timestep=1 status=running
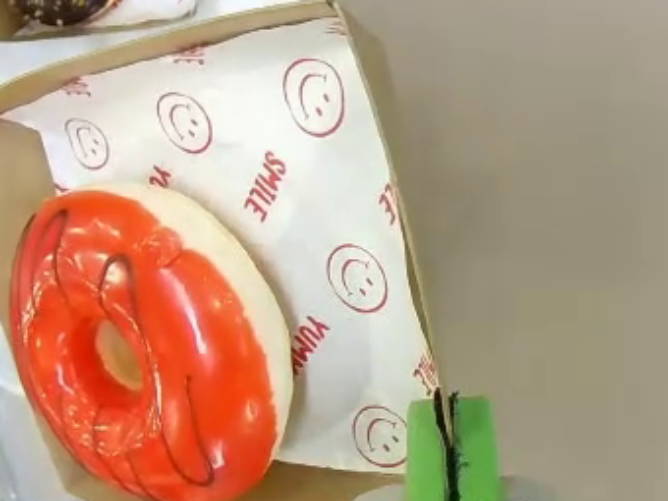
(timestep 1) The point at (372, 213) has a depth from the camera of 160 millimetres.
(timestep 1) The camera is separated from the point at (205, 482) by 168 millimetres.
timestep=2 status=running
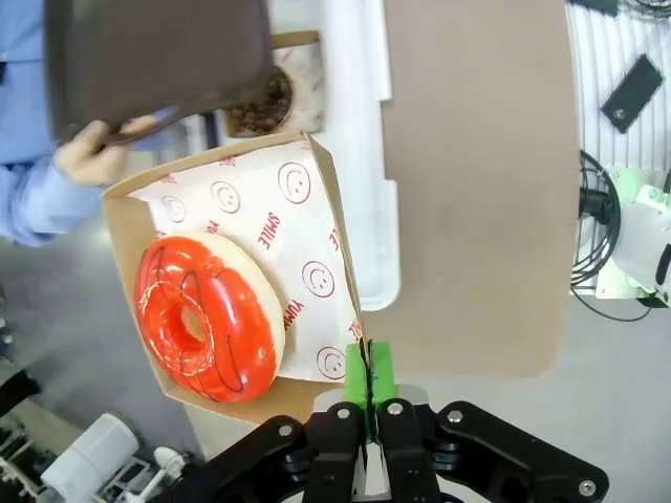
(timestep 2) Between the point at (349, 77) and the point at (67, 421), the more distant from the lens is the point at (67, 421).
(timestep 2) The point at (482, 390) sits 1350 millimetres from the camera.
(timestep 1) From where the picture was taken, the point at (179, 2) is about 378 millimetres away.
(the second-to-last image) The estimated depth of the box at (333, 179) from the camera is 162 millimetres.
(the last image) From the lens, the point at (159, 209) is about 194 millimetres away.
